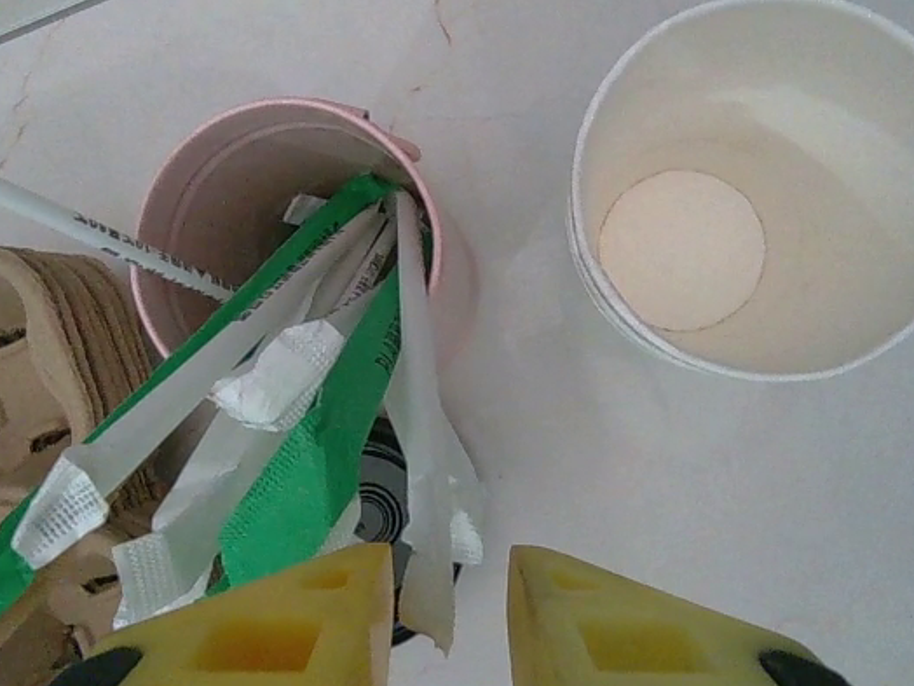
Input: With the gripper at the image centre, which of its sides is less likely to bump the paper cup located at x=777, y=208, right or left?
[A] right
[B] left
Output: B
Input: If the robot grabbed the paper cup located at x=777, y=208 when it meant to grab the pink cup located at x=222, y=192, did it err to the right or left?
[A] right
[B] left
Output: A
